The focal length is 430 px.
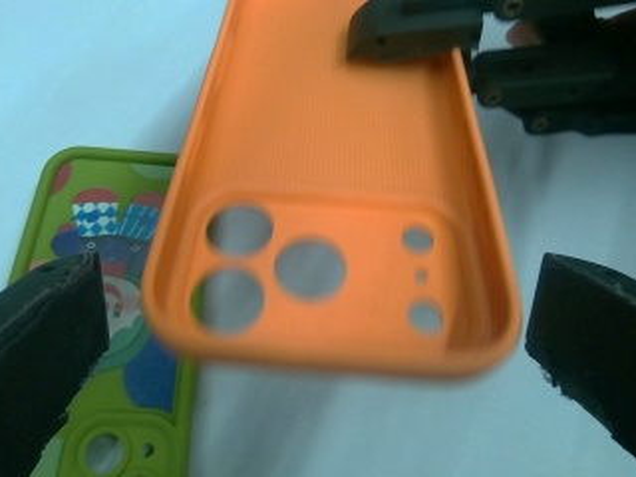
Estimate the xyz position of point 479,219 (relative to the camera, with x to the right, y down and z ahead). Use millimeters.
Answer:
(40, -5, 111)

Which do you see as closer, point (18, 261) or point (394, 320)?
point (394, 320)

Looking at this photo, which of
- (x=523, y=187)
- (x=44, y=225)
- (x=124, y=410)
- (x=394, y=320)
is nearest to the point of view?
(x=394, y=320)

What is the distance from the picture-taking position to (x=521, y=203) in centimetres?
23.4

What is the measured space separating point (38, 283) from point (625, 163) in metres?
0.297

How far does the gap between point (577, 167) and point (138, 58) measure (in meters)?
0.250

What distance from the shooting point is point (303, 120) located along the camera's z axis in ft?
0.414

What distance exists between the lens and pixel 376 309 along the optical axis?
0.328ft

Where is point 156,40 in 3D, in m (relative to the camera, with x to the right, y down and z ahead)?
(-0.092, -0.112, 0.235)

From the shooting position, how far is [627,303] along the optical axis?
0.236 ft

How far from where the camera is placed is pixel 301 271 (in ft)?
0.640

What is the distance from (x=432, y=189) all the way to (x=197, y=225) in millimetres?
61

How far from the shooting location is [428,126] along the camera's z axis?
0.416 ft

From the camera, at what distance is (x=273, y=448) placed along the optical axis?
163mm

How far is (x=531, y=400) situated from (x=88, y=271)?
0.187 m

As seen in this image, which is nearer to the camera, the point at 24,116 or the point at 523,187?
the point at 24,116

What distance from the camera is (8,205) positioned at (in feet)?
0.594

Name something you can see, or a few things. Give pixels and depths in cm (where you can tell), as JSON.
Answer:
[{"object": "orange phone case", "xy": [334, 199], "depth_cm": 11.1}, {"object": "green phone case", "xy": [104, 261]}]
